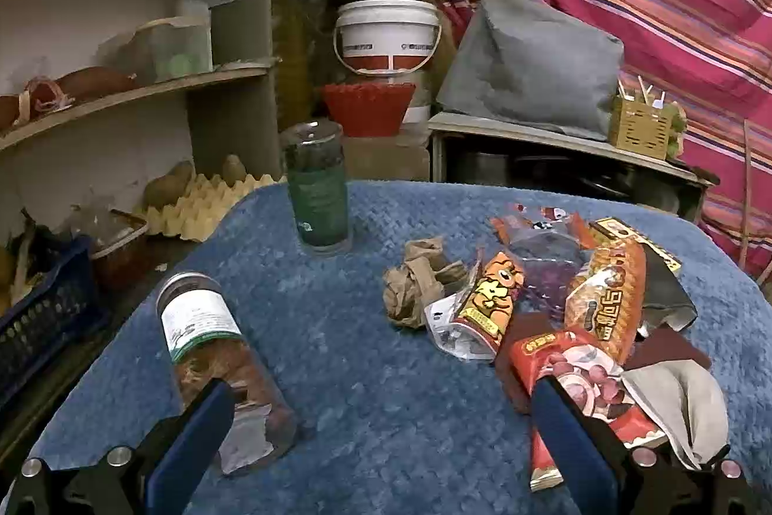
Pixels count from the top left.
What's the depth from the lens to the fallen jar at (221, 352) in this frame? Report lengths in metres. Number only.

0.186

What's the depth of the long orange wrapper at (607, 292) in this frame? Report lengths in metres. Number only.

0.244

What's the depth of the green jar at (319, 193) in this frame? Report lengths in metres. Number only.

0.316

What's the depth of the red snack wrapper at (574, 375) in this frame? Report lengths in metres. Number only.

0.185

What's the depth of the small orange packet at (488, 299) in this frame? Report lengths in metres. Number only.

0.249

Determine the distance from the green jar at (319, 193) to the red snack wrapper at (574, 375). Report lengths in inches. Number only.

9.8

